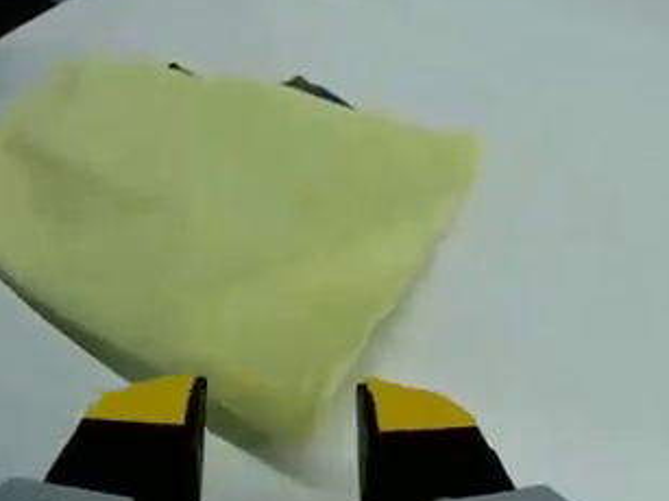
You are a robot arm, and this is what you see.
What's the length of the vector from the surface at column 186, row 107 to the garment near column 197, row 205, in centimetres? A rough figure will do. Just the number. 10
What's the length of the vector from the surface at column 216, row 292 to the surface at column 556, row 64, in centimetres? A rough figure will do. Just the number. 33
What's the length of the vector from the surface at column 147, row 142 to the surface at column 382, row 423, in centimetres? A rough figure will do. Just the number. 24
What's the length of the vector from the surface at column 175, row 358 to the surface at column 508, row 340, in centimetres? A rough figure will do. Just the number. 14
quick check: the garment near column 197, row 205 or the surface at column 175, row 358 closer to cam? surface at column 175, row 358
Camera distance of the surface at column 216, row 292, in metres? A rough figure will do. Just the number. 0.19
